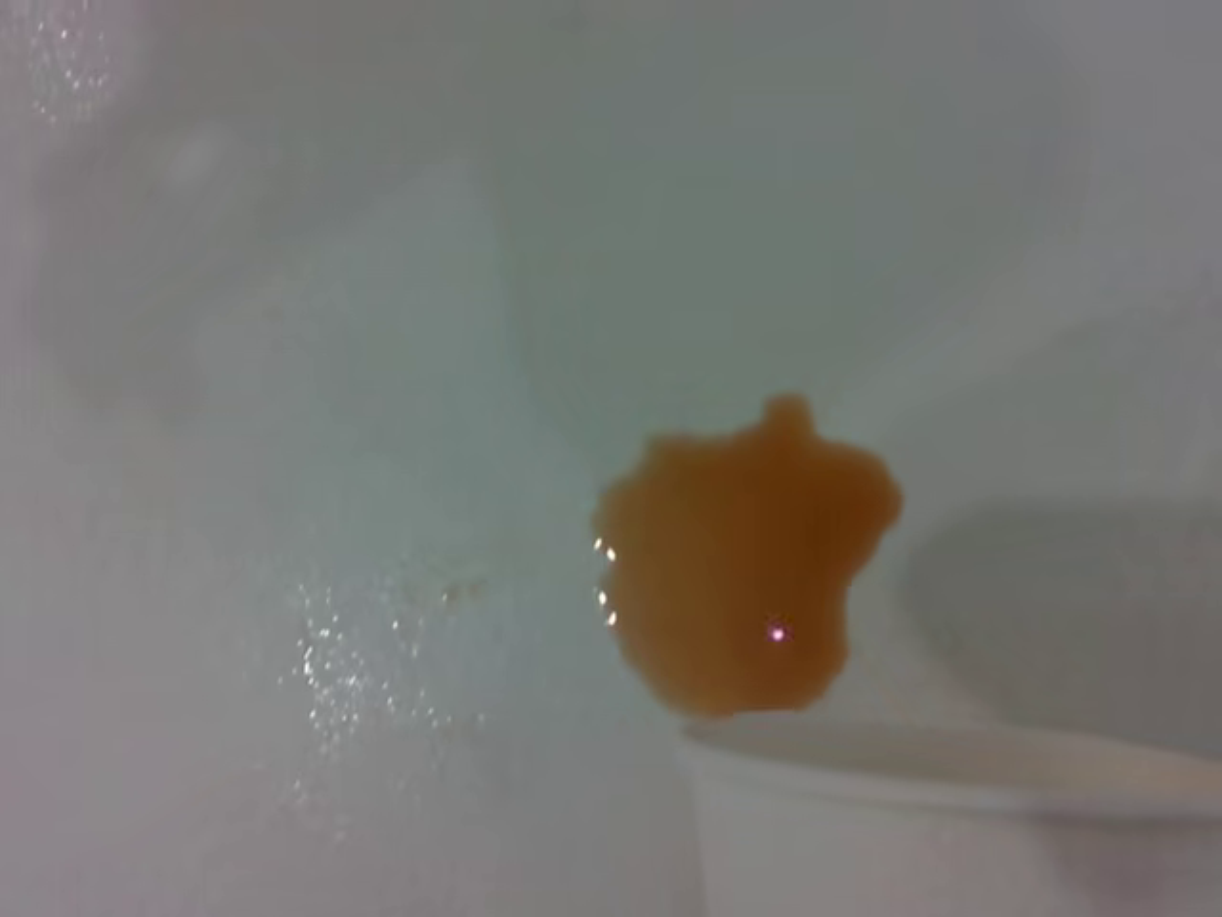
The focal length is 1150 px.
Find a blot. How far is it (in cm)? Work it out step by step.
Pixel: (736, 539)
Edges: (675, 707), (790, 395)
Size in the image = √((790 − 675)² + (707 − 395)²) = 333 px
True size ≈ 6.0 cm
Distance from the camera = focal length × true size / size in the image = 1150 × 6.0 / 333 = 20.7 cm
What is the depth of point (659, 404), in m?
0.209
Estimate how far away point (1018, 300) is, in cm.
21.2
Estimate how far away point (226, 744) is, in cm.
20.2
